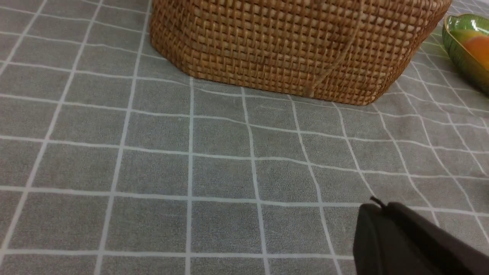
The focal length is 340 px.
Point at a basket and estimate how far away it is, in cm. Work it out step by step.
Position in the image: (290, 46)
Opposite edges: (159, 52), (415, 52)
Size in the image = 415 - 159 = 256 px
Actual size: about 24.4 cm
Depth = focal length * actual size / size in the image = 340 * 24.4 / 256 = 32.4 cm
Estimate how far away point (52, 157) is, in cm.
22.6
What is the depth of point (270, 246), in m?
0.224
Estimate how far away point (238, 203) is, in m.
0.242
